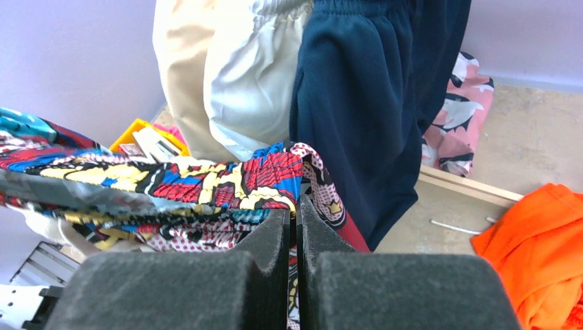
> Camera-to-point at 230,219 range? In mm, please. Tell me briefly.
It's about 140 mm away.
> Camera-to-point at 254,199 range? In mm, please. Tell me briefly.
It's about 133 mm away.
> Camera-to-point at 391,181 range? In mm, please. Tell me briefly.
It's about 518 mm away.
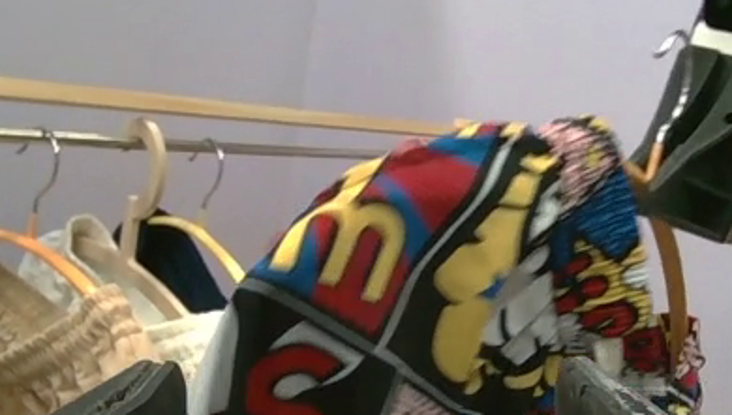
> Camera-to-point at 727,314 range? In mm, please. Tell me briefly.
It's about 925 mm away.
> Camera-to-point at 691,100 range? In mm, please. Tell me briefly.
It's about 430 mm away.
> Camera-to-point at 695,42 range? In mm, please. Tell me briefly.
It's about 464 mm away.
